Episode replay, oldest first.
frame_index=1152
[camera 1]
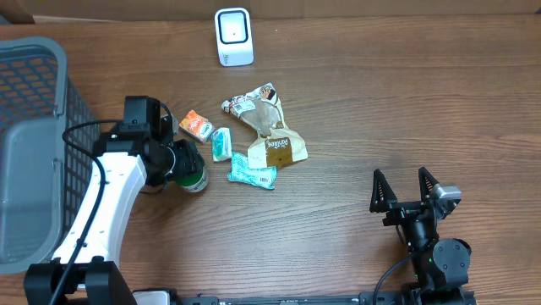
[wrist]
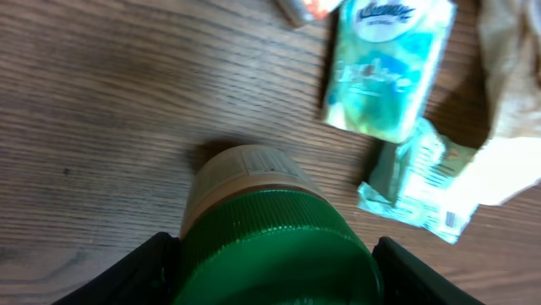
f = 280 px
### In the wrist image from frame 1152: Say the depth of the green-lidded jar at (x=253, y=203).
approx. 8.1cm

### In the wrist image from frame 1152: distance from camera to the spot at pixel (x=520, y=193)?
approx. 25.1cm

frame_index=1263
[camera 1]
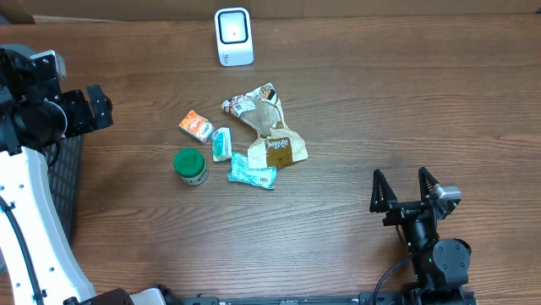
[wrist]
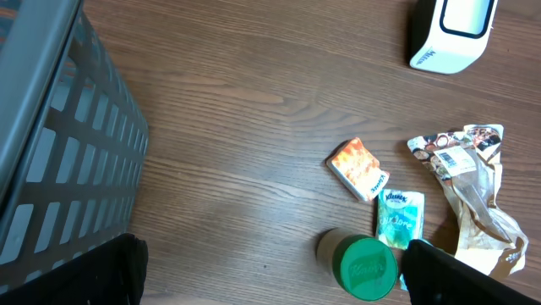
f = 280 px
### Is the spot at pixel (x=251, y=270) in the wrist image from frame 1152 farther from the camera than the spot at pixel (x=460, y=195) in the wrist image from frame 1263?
no

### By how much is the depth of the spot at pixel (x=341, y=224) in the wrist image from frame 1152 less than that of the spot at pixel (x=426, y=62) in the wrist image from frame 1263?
33.2cm

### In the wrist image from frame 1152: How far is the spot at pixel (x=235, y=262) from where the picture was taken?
approx. 7.1cm

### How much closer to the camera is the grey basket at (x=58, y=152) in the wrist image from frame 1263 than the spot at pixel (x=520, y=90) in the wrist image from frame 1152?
2.6cm

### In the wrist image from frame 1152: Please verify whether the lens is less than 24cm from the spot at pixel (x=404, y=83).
yes

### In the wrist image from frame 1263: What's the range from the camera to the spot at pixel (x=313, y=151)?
approx. 39.3cm

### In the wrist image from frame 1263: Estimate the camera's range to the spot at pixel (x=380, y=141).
approx. 40.9cm

